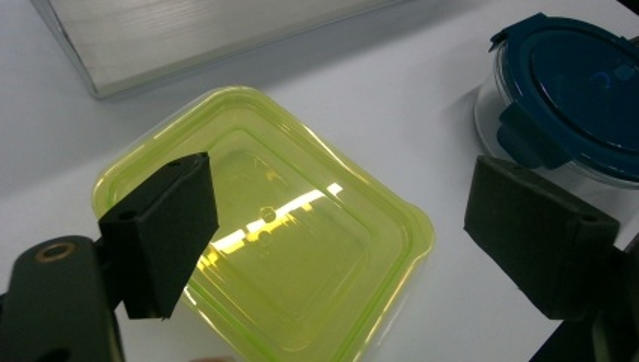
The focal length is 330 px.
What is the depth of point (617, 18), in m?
0.423
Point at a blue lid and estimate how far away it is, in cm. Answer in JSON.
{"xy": [580, 89], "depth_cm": 22.7}
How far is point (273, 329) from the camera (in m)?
0.186
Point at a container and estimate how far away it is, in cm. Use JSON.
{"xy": [294, 257], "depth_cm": 20.7}
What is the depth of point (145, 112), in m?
0.235
